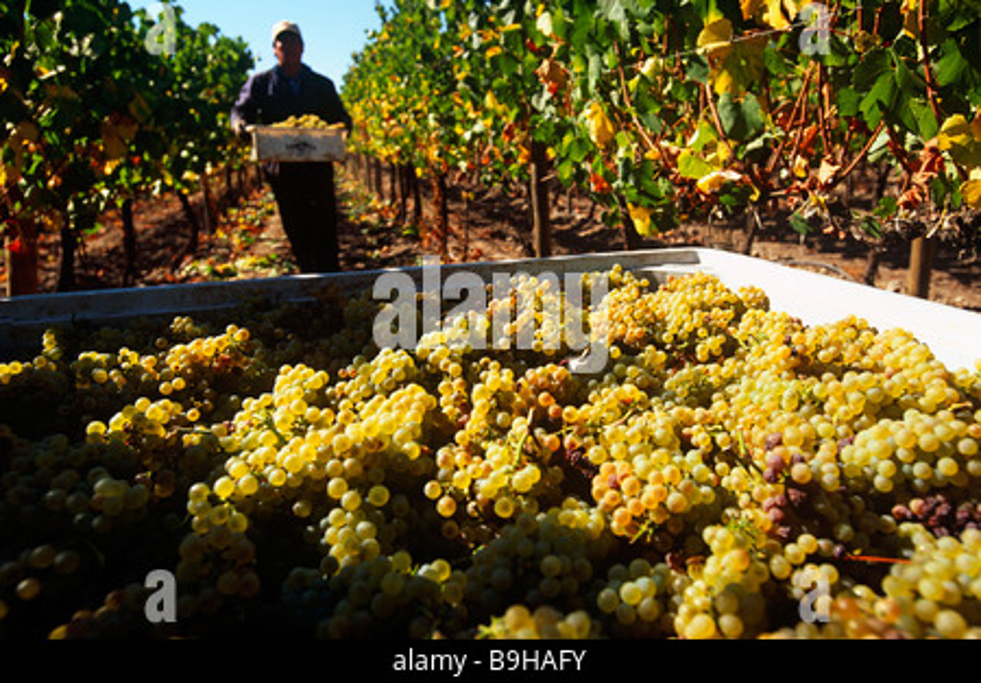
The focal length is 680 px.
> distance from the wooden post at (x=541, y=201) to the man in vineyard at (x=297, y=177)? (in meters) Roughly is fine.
1.3
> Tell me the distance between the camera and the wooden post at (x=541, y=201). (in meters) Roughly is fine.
3.5
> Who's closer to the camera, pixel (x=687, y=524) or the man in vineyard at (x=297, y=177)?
pixel (x=687, y=524)
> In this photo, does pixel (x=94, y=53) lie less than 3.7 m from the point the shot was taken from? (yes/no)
Yes.
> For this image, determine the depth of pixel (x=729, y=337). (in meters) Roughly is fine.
1.8
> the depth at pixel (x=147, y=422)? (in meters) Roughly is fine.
1.4
